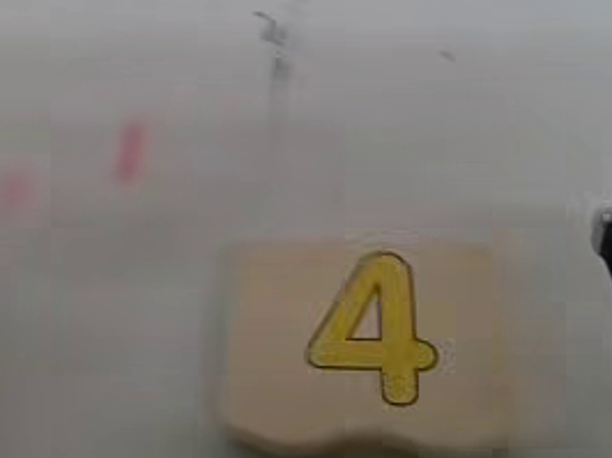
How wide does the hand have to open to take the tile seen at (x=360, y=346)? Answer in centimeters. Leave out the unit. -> 3.3
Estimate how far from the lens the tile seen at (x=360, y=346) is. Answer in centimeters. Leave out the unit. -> 11.0
